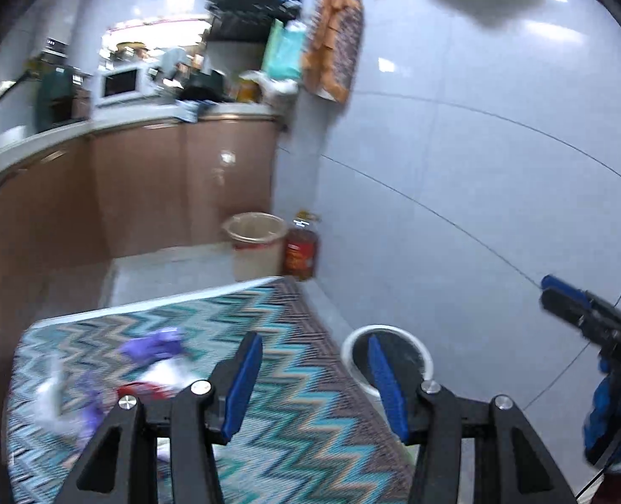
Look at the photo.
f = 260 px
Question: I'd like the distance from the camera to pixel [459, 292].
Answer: 59 cm

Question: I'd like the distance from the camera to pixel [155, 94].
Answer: 115 cm

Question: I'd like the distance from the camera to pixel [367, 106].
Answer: 80 cm

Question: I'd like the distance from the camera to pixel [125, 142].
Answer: 86 cm

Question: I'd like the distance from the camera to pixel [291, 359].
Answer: 36 cm

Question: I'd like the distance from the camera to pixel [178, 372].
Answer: 28 cm

